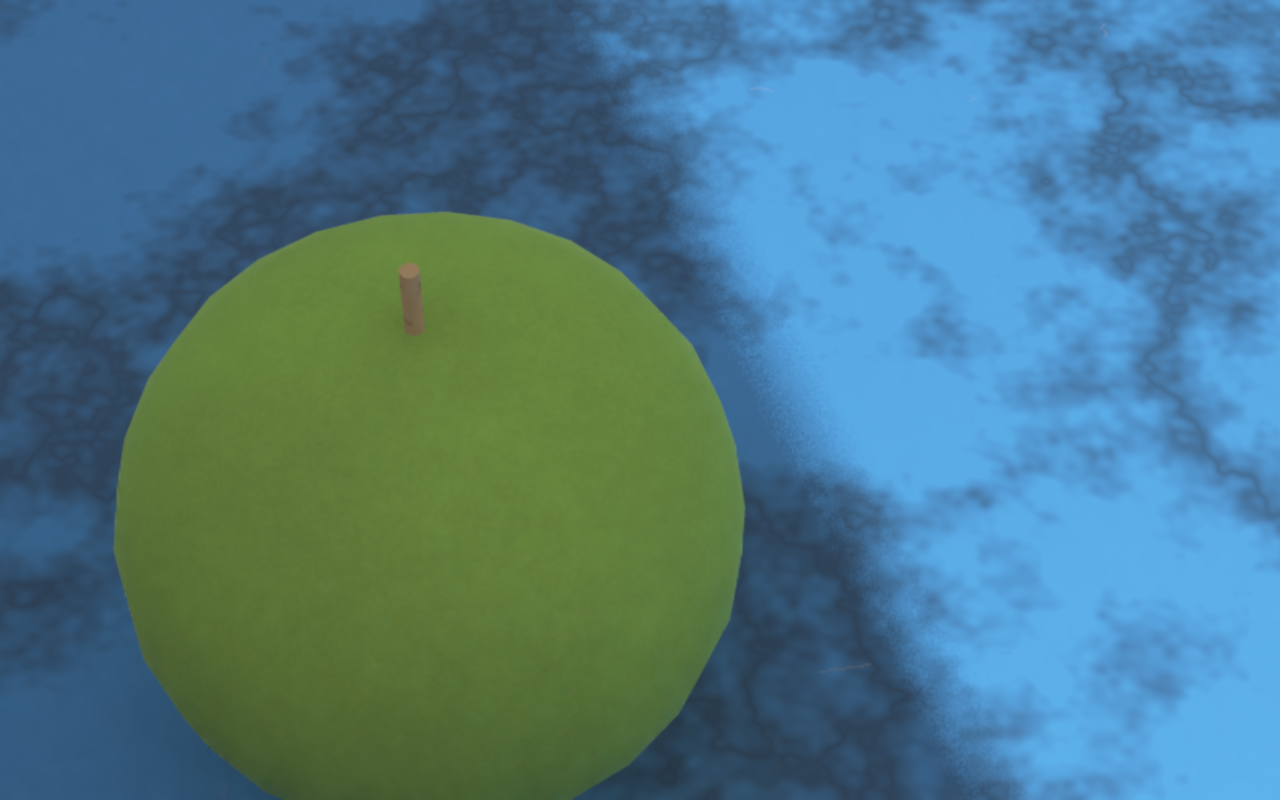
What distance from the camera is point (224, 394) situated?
296 millimetres

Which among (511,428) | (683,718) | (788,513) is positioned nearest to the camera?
(511,428)

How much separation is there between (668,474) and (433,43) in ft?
0.550

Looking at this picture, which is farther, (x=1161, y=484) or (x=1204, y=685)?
(x=1161, y=484)

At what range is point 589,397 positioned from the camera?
0.295 metres

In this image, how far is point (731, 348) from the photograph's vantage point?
39.6 centimetres

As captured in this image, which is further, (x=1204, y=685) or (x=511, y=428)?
(x=1204, y=685)

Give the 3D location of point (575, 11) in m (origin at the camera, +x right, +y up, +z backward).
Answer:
(-0.012, 0.072, -0.449)

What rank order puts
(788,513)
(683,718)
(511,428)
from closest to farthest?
1. (511,428)
2. (683,718)
3. (788,513)

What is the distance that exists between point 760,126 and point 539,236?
122 mm

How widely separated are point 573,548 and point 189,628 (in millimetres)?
48

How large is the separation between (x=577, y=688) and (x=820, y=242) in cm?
13.8

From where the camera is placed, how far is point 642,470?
296mm

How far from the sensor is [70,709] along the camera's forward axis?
35.0cm

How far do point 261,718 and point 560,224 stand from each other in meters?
0.140

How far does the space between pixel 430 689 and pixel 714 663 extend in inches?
3.04

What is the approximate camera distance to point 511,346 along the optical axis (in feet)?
0.969

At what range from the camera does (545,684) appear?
0.955 feet

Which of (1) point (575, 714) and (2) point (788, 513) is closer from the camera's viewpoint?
(1) point (575, 714)

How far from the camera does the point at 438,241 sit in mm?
308

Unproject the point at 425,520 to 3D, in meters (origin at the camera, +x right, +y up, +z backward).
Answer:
(-0.025, -0.014, -0.284)

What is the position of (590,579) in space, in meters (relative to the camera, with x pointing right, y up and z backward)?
(-0.006, -0.021, -0.290)

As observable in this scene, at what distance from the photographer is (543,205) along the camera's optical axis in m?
0.417
